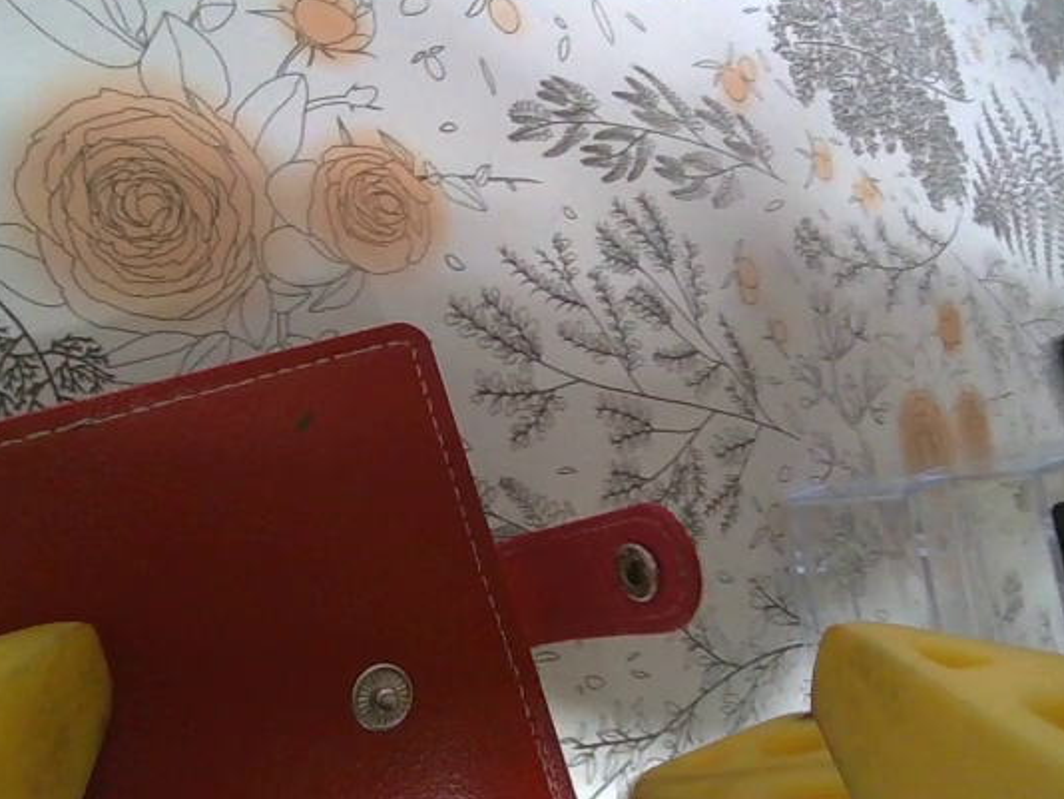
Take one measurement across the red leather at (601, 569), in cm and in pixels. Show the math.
Real span: about 2.0 cm
Endpoints: (588, 518), (618, 633)
Span in the image = sqrt((618 - 588)^2 + (633 - 518)^2) = 119 px
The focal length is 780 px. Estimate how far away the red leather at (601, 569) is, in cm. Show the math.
Distance from the camera = focal length * real span / span in the image = 780 * 2.0 / 119 = 13.1 cm
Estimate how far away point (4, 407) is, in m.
0.109
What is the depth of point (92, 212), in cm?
12.0
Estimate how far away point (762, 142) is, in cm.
23.9
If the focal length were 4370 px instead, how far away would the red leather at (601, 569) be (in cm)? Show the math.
Distance from the camera = focal length * real span / span in the image = 4370 * 2.0 / 119 = 73.4 cm
